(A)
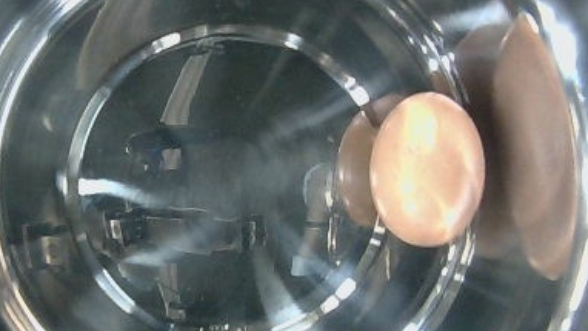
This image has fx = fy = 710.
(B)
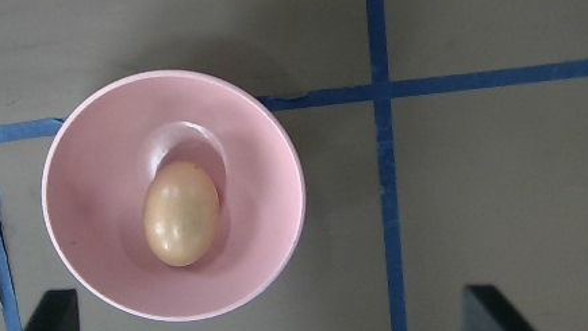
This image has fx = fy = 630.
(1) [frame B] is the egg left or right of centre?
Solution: left
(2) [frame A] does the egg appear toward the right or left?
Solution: right
